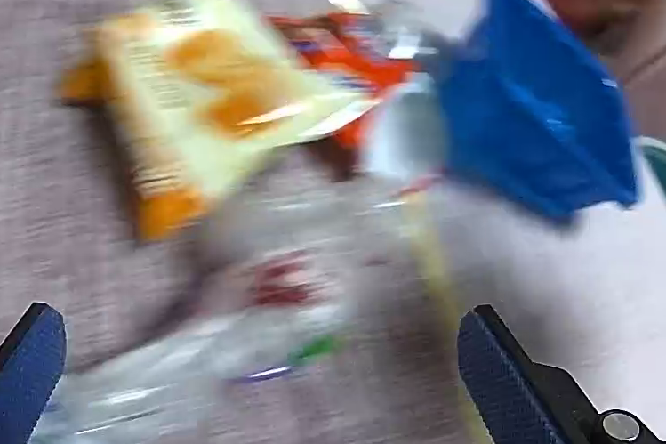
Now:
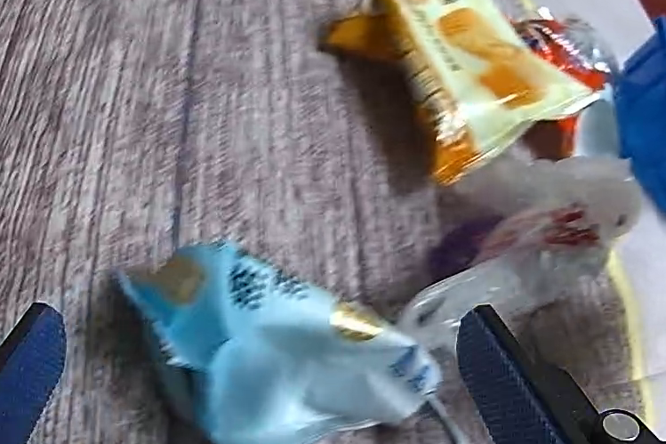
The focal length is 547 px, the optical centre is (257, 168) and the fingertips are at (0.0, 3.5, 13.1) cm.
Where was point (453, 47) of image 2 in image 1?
[184, 80]
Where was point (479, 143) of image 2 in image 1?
[205, 186]
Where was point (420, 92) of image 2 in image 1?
[121, 143]
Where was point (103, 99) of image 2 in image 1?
out of view
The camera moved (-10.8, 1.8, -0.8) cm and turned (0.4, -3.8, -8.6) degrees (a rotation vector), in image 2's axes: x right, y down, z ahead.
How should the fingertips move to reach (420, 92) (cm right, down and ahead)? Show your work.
Match in image 1: (121, 143)
Lens distortion: small
With the camera's turn undone = (121, 143) rotated by (-0.4, 3.8, 8.6) degrees = (164, 130)
Shift in x = 164 − 420 = -256 px
Pixels from centre = 164 − 257 = -93 px
Depth = (focal length × move right − pixels from centre × move ahead) ÷ shift = (547 × (-10.8) − (-93) × (-0.8)) ÷ (-256) = (-5907.6 − 74.4) ÷ (-256) = -5982 ÷ (-256) = 23.4 cm
Right of the camera ≈ 7.2 cm
Down from the camera ≈ -3.4 cm
Offset = (right, down, depth) − fingertips = (7.2, -3.4, 23.4) − (0.0, 3.5, 13.1) = (7.2, -6.9, 10.3) cm
Between the fingers? no
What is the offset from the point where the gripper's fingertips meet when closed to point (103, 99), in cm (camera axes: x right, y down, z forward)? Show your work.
Match in image 1: out of view, so can't triangulate
Estimated depth ≈ 22.5 cm
Right of the camera ≈ -6.5 cm
Down from the camera ≈ -3.0 cm
Offset = (right, down, depth) − fingertips = (-6.5, -3.0, 22.5) − (0.0, 3.5, 13.1) = (-6.5, -6.5, 9.4) cm
Between the fingers? no
